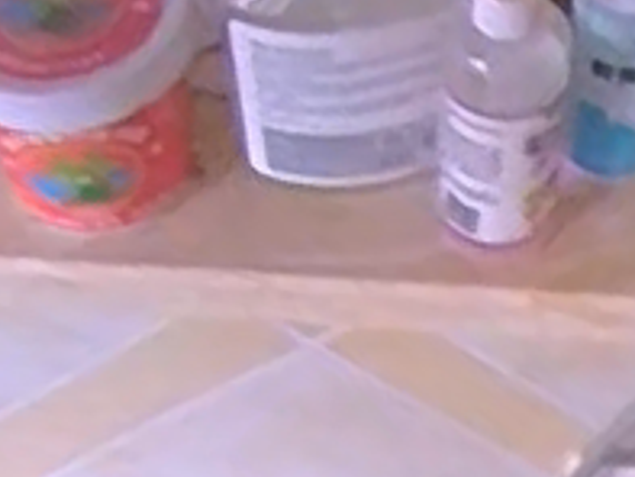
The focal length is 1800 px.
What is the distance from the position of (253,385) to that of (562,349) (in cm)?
13.1

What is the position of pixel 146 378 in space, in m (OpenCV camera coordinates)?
(-0.064, 0.053, 0.695)

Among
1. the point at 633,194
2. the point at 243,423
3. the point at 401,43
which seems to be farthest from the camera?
the point at 243,423

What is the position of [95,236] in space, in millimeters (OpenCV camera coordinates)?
(-74, -1, 613)

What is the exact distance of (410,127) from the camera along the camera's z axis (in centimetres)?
59.3

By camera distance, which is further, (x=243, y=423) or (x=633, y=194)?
(x=243, y=423)

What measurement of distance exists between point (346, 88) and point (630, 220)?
124 millimetres

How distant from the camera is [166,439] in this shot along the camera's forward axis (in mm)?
735

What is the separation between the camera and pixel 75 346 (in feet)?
2.233

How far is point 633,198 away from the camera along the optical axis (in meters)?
0.631

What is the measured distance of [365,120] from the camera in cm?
58.7

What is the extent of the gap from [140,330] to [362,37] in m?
0.158

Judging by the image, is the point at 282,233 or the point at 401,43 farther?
the point at 282,233

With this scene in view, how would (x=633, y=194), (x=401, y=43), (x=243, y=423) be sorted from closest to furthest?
(x=401, y=43)
(x=633, y=194)
(x=243, y=423)

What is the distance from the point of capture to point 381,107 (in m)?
0.586

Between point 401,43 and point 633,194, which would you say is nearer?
point 401,43

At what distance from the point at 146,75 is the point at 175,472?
228 millimetres

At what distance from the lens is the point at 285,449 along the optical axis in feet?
2.408

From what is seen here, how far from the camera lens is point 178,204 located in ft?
2.058

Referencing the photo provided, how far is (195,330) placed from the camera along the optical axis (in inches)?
25.87

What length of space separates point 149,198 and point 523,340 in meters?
0.137

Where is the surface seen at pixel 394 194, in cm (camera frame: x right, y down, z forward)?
(2.7, -1.5, 61.8)

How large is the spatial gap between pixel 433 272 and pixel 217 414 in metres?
0.139
